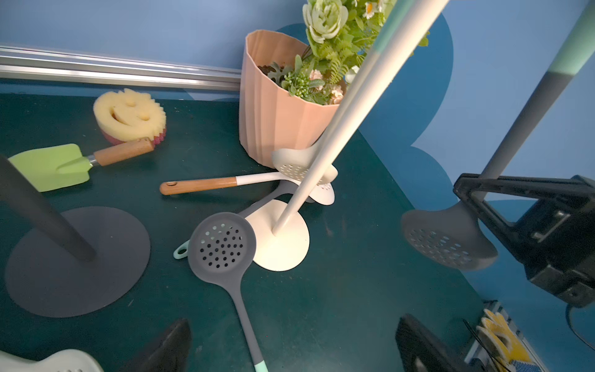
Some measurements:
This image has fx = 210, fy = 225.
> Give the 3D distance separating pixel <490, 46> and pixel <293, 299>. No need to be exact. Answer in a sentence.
The actual distance between pixel <490, 46> and pixel <293, 299> is close to 64 cm.
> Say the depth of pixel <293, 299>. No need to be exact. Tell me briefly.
Pixel <293, 299> sits 35 cm from the camera.
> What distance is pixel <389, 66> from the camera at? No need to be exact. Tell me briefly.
Along the camera's viewing axis, pixel <389, 66> is 15 cm out.
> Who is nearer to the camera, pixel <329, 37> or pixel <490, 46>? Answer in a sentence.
From the camera's viewpoint, the closer of pixel <329, 37> and pixel <490, 46> is pixel <329, 37>.
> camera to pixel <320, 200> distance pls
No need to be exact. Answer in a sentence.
Relative to the camera, pixel <320, 200> sits at a depth of 42 cm.
